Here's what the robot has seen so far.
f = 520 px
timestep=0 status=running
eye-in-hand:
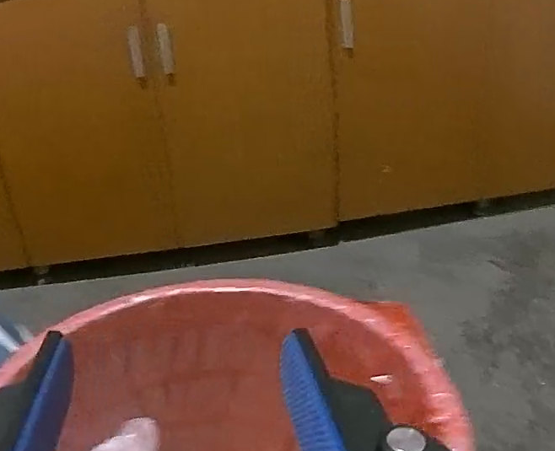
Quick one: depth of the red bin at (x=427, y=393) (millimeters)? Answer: The distance from the camera to the red bin at (x=427, y=393) comes out to 269 millimetres.
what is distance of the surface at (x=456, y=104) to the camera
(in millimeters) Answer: In camera coordinates, the surface at (x=456, y=104) has a depth of 1166 millimetres.
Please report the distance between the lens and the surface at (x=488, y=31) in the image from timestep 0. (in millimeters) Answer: Relative to the camera, the surface at (x=488, y=31) in the image from timestep 0 sits at a depth of 1089 millimetres.
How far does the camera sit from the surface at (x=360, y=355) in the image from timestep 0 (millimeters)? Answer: Looking through the camera, the surface at (x=360, y=355) in the image from timestep 0 is about 327 millimetres away.
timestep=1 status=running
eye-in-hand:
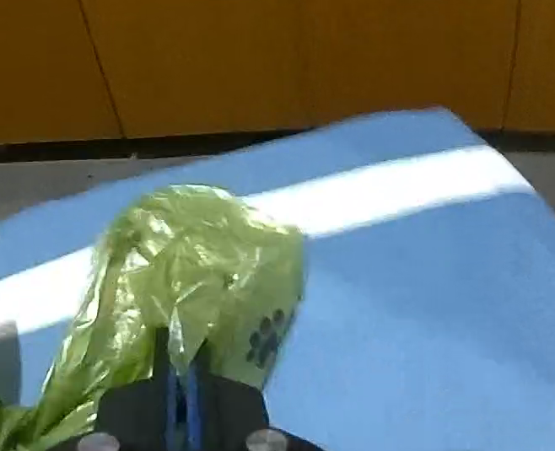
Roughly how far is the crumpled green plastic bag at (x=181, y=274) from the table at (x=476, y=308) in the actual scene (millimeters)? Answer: The distance separating the crumpled green plastic bag at (x=181, y=274) and the table at (x=476, y=308) is roughly 93 millimetres.
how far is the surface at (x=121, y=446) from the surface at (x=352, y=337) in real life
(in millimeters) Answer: The Euclidean distance from the surface at (x=352, y=337) to the surface at (x=121, y=446) measures 90 millimetres.
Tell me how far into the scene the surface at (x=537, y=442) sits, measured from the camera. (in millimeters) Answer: The estimated depth of the surface at (x=537, y=442) from the camera is 123 millimetres.
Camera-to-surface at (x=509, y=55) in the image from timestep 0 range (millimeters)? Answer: Seen from the camera, the surface at (x=509, y=55) in the image from timestep 0 lies at a depth of 1126 millimetres.
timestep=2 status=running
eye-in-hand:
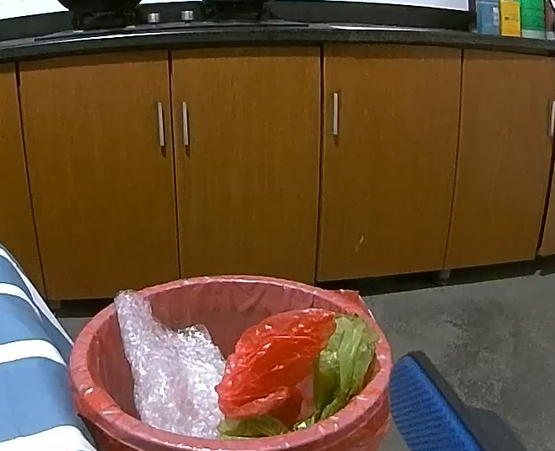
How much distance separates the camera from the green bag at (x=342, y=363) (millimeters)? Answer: From the viewpoint of this photo, the green bag at (x=342, y=363) is 392 millimetres away.
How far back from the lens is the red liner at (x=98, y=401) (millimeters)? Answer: Along the camera's viewing axis, the red liner at (x=98, y=401) is 353 millimetres out.
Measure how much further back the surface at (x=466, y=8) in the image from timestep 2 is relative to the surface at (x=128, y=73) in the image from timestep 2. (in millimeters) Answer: Relative to the surface at (x=128, y=73) in the image from timestep 2, the surface at (x=466, y=8) in the image from timestep 2 is further back by 661 millimetres.
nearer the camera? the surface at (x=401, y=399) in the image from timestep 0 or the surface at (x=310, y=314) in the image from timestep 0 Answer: Between the surface at (x=401, y=399) in the image from timestep 0 and the surface at (x=310, y=314) in the image from timestep 0, the lens is nearest to the surface at (x=401, y=399) in the image from timestep 0.
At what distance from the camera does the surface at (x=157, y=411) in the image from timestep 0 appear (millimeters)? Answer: The camera sees the surface at (x=157, y=411) in the image from timestep 0 at a depth of 379 millimetres.
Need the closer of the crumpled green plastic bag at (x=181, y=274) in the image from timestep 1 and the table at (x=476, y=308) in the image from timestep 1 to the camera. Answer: Measured from the camera, the closer of the crumpled green plastic bag at (x=181, y=274) in the image from timestep 1 and the table at (x=476, y=308) in the image from timestep 1 is the crumpled green plastic bag.
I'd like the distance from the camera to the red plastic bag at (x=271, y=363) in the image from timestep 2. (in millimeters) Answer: The red plastic bag at (x=271, y=363) in the image from timestep 2 lies at roughly 388 millimetres from the camera.
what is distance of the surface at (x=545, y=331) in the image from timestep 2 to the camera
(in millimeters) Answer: The surface at (x=545, y=331) in the image from timestep 2 appears at a camera distance of 1332 millimetres.
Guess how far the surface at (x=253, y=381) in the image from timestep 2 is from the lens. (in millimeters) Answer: The camera sees the surface at (x=253, y=381) in the image from timestep 2 at a depth of 391 millimetres.
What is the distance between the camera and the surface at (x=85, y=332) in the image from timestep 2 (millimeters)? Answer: The z-distance from the camera to the surface at (x=85, y=332) in the image from timestep 2 is 447 millimetres.
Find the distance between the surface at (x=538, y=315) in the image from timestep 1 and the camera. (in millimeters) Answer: The depth at the surface at (x=538, y=315) in the image from timestep 1 is 151 millimetres.
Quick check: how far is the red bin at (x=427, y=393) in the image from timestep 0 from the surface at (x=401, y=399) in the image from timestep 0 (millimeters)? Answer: The red bin at (x=427, y=393) in the image from timestep 0 and the surface at (x=401, y=399) in the image from timestep 0 sit about 29 millimetres from each other.
